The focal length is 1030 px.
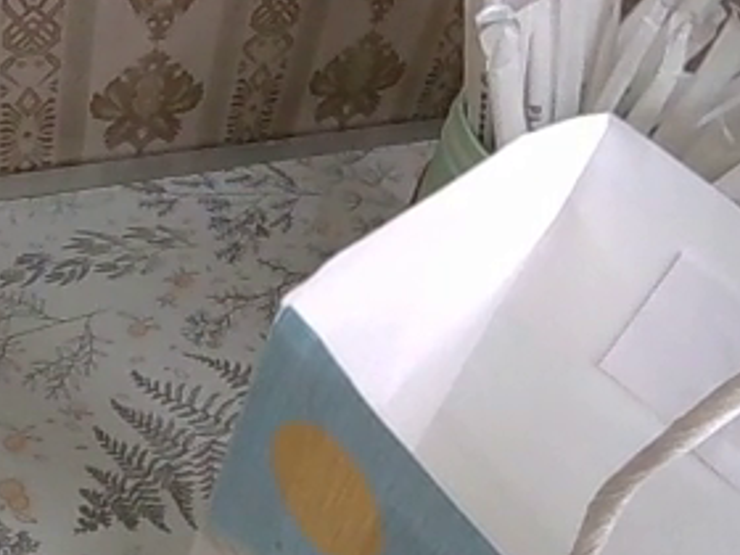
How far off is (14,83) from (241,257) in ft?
0.505

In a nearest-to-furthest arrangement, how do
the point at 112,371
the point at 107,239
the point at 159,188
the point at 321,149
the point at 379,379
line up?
1. the point at 379,379
2. the point at 112,371
3. the point at 107,239
4. the point at 159,188
5. the point at 321,149

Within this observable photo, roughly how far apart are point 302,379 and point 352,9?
1.537 ft

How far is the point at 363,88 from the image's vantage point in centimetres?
67.2

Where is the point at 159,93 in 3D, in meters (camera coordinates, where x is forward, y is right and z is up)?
(0.592, -0.123, 0.107)

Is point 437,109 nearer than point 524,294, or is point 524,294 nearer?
point 524,294

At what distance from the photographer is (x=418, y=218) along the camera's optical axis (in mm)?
211

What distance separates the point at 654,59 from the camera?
0.396 m

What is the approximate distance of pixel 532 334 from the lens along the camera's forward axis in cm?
27.7

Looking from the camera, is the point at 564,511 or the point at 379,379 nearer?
the point at 379,379

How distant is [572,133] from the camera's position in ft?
0.808

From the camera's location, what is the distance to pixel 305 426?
187 mm

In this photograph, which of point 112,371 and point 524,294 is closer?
point 524,294

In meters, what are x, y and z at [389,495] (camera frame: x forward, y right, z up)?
(0.173, 0.003, -0.037)

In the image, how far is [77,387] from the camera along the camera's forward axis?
18.63 inches

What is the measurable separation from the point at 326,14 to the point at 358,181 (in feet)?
0.328

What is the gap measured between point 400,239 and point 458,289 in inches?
1.72

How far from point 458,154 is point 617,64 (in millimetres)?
70

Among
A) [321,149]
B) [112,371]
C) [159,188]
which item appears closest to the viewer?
[112,371]

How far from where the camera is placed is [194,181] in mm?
591

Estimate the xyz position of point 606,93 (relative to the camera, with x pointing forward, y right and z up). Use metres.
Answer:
(0.406, 0.089, 0.070)

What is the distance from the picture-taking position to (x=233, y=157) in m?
0.620

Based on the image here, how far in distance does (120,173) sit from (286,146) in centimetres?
11.5
